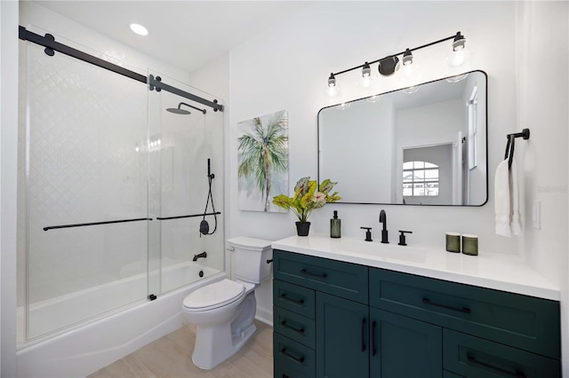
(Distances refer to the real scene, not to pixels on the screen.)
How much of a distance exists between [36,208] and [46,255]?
41 centimetres

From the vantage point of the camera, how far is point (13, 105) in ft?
4.48

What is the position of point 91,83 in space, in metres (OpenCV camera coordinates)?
(-1.88, -1.02, 2.30)

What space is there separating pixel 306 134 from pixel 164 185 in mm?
1492

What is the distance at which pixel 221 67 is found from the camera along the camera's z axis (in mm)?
2754

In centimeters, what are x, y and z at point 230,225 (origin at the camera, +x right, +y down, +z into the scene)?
(-60, 41, 262)

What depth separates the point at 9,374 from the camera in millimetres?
1343

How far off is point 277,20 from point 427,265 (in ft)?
7.60

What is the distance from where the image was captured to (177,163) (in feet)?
8.32

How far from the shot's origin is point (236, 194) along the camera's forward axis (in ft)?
8.37

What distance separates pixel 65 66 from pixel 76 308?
2.03 metres

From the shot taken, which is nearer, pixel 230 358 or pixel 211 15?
pixel 230 358

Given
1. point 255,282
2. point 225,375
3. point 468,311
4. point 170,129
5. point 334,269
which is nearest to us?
point 468,311

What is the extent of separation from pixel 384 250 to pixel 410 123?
85 centimetres

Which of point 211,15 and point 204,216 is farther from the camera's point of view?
point 204,216

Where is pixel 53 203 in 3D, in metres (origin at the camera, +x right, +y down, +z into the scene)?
(-2.06, 0.13, 2.11)

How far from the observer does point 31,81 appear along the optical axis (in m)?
1.79

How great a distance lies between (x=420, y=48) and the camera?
1485 mm

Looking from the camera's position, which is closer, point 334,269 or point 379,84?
point 334,269

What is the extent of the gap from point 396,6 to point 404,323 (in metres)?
1.95

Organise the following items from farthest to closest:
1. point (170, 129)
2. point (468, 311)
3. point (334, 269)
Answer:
point (170, 129)
point (334, 269)
point (468, 311)

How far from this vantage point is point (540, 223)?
0.94m

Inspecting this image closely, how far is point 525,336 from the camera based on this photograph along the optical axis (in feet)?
2.80
